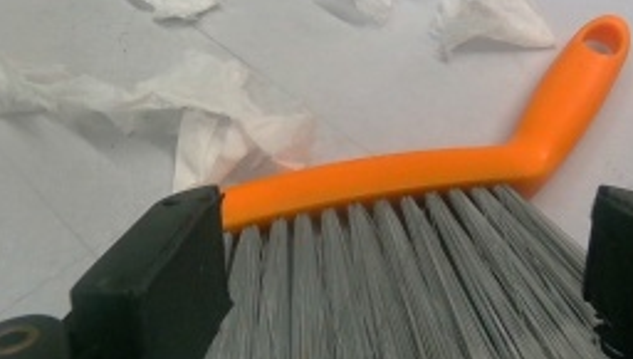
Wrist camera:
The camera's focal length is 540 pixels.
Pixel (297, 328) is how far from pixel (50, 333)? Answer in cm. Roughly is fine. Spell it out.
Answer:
Eight centimetres.
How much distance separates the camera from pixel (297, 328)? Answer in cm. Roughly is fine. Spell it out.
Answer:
Fourteen centimetres.
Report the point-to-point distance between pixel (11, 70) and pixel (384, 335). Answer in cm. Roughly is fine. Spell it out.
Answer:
Seventeen centimetres.
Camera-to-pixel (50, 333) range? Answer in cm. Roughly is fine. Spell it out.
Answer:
Seven centimetres.
